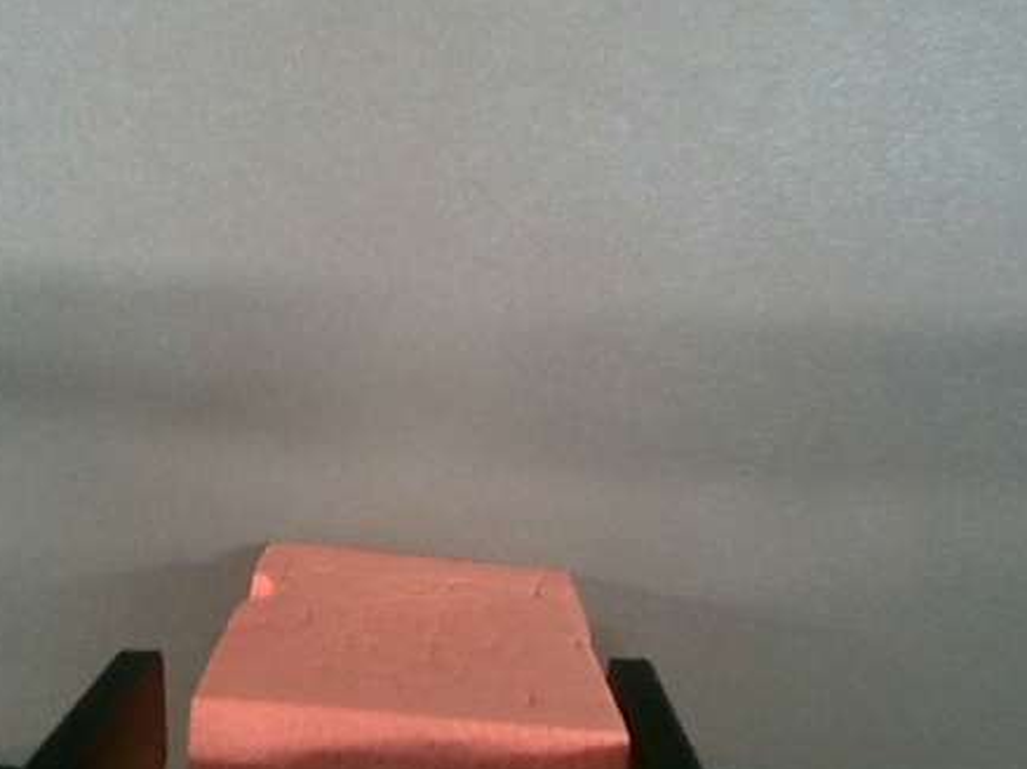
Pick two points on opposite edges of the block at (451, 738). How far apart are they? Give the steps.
True span ≈ 5.7 cm
Edges: (189, 738), (626, 738)
Apparent span = 626 - 189 = 437 px
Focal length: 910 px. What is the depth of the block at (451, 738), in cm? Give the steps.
Distance = focal length × true span / apparent span = 910 × 5.7 / 437 = 11.9 cm
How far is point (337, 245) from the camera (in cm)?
16.4
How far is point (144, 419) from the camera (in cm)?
16.8
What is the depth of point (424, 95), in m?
0.160
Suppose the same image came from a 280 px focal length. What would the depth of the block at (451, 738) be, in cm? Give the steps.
Distance = focal length × true span / apparent span = 280 × 5.7 / 437 = 3.7 cm
